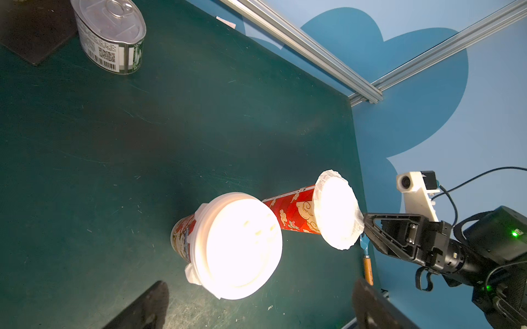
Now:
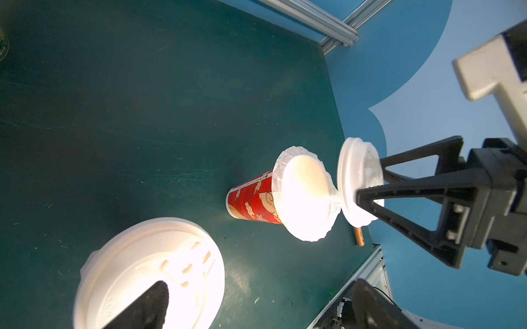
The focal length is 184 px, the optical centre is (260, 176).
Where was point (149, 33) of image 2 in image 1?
[226, 69]
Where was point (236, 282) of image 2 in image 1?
hidden
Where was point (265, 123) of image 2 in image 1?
[297, 152]
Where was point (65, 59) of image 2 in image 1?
[171, 78]
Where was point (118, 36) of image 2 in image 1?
[206, 68]
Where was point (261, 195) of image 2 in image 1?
[298, 203]
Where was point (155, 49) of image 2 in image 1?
[228, 81]
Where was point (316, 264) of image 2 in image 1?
[325, 292]
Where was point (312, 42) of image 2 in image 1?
[342, 95]
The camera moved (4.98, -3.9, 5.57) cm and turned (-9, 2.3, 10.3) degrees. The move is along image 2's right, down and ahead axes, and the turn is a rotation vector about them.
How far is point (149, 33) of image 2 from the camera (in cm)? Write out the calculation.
In image 1: (226, 69)
Lens distortion: small, but non-square pixels can throw off triangulation
Depth by eye ≈ 30.3 cm
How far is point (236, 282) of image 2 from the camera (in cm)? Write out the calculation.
In image 1: hidden, so can't triangulate
Depth by eye ≈ 33.4 cm
